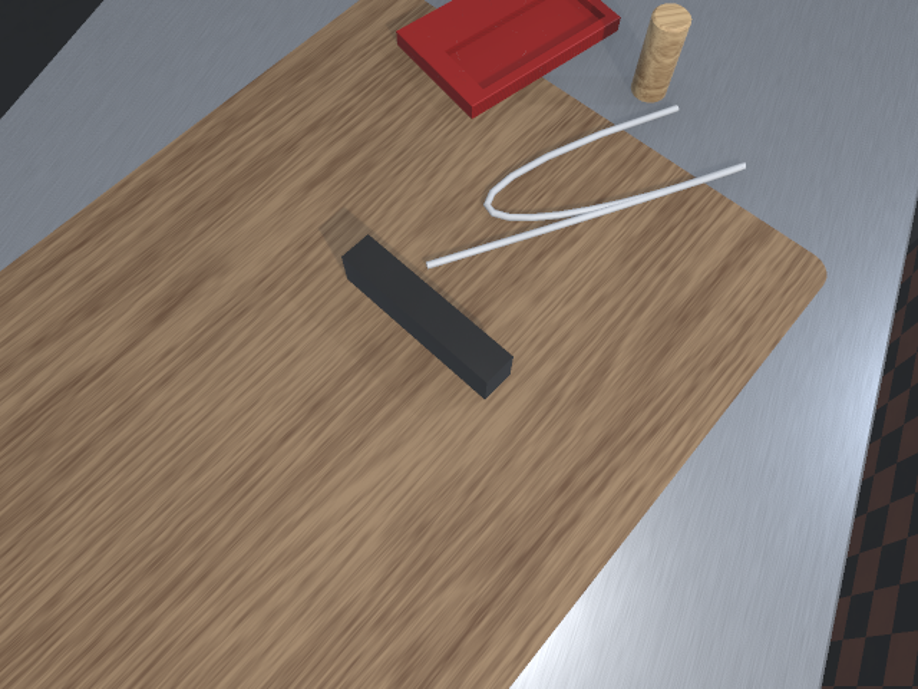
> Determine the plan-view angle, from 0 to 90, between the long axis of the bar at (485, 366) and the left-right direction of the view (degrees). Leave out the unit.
43
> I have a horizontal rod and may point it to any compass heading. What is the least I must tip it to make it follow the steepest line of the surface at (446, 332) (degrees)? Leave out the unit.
0
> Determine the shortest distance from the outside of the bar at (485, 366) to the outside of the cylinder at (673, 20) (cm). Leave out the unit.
19
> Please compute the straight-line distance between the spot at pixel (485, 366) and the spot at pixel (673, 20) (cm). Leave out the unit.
22
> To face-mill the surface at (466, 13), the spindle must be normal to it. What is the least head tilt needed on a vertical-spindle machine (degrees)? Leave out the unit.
0
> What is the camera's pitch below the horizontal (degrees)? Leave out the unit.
65
